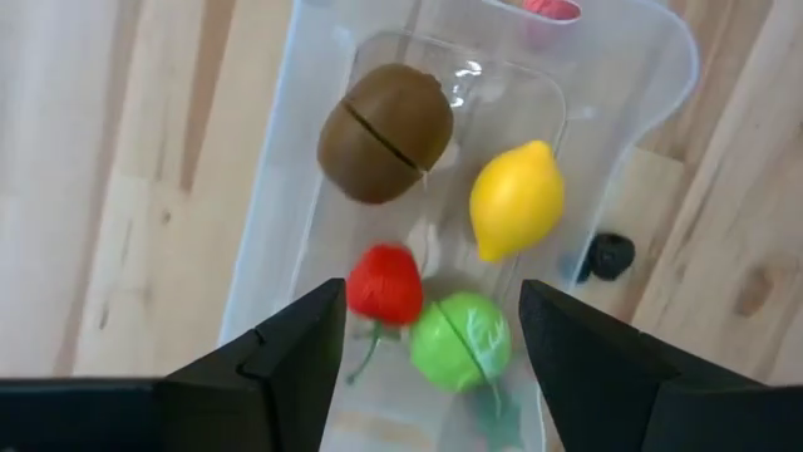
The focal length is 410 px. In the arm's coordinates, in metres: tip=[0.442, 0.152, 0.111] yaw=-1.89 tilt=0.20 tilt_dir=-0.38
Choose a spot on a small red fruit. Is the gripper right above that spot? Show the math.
Small red fruit: pixel (384, 283)
Going straight down, the gripper lands at: (421, 232)
Error right in the picture ~ -0.019 m
Error up in the picture ~ -0.019 m
Picture right, in the arm's axes = (cos(yaw), sin(yaw)) = (cos(-1.89), sin(-1.89)) = (-0.314, -0.949)
Picture up, in the arm's axes = (-sin(yaw), cos(yaw)) = (0.949, -0.314)
Move = error right * picture right + error up * picture up = -0.019 * (-0.314, -0.949) + (-0.019) * (0.949, -0.314) = (-0.012, 0.024) m
New position = tip + move = (0.442, 0.152) + (-0.012, 0.024) = (0.430, 0.176) m
Length of the move = sqrt((-0.012)**2 + 0.024**2) = 0.027 m
Lined up (within 0.02 m)? 0.027 >= 0.02, so no
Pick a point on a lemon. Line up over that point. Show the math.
Lemon: pixel (515, 199)
Going straight down, the gripper lands at: (421, 232)
Error right in the picture ~ 0.040 m
Error up in the picture ~ 0.022 m
Picture right, in the arm's axes = (cos(yaw), sin(yaw)) = (cos(-1.89), sin(-1.89)) = (-0.314, -0.949)
Picture up, in the arm's axes = (-sin(yaw), cos(yaw)) = (0.949, -0.314)
Move = error right * picture right + error up * picture up = 0.040 * (-0.314, -0.949) + 0.022 * (0.949, -0.314) = (0.008, -0.045) m
New position = tip + move = (0.442, 0.152) + (0.008, -0.045) = (0.450, 0.107) m
Length of the move = sqrt(0.008**2 + (-0.045)**2) = 0.046 m
Lined up before moving (within 0.02 m)? 0.046 >= 0.02, so no
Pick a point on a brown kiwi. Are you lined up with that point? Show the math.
Brown kiwi: pixel (382, 132)
Going straight down, the gripper lands at: (421, 232)
Error right in the picture ~ -0.019 m
Error up in the picture ~ 0.051 m
Picture right, in the arm's axes = (cos(yaw), sin(yaw)) = (cos(-1.89), sin(-1.89)) = (-0.314, -0.949)
Picture up, in the arm's axes = (-sin(yaw), cos(yaw)) = (0.949, -0.314)
Move = error right * picture right + error up * picture up = -0.019 * (-0.314, -0.949) + 0.051 * (0.949, -0.314) = (0.054, 0.002) m
New position = tip + move = (0.442, 0.152) + (0.054, 0.002) = (0.496, 0.154) m
Length of the move = sqrt(0.054**2 + 0.002**2) = 0.054 m
Lined up (within 0.02 m)? 0.054 >= 0.02, so no
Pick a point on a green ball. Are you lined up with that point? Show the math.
Green ball: pixel (461, 339)
Going straight down, the gripper lands at: (421, 232)
Error right in the picture ~ 0.018 m
Error up in the picture ~ -0.045 m
Picture right, in the arm's axes = (cos(yaw), sin(yaw)) = (cos(-1.89), sin(-1.89)) = (-0.314, -0.949)
Picture up, in the arm's axes = (-sin(yaw), cos(yaw)) = (0.949, -0.314)
Move = error right * picture right + error up * picture up = 0.018 * (-0.314, -0.949) + (-0.045) * (0.949, -0.314) = (-0.048, -0.003) m
New position = tip + move = (0.442, 0.152) + (-0.048, -0.003) = (0.394, 0.149) m
Length of the move = sqrt((-0.048)**2 + (-0.003)**2) = 0.048 m
Lined up (within 0.02 m)? 0.048 >= 0.02, so no
